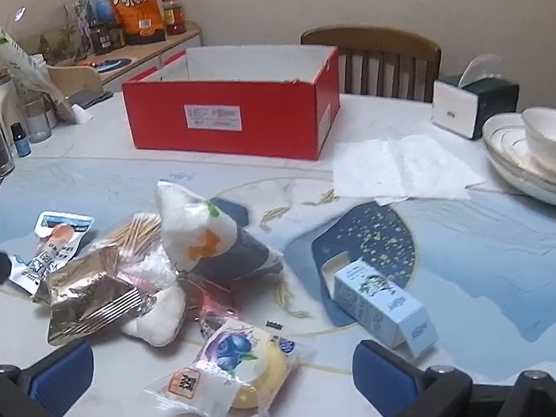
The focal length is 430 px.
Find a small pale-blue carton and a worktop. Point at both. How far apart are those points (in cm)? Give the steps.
Small pale-blue carton: pixel (384, 304), depth ≈ 29.8 cm
Worktop: pixel (522, 253), depth ≈ 36.2 cm
Offset across the image ≈ 18.8 cm
Depth offset = 36.2 − 29.8 = 6.4 cm
Distance = √(offset across the image² + depth offset²) = √(18.8² + 6.4²) = 19.9 cm
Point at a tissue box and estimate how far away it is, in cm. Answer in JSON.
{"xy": [470, 104], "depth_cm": 53.0}
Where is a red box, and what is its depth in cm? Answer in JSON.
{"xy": [235, 109], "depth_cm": 53.8}
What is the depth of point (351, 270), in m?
0.331
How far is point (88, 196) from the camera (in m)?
0.547
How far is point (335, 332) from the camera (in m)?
0.324
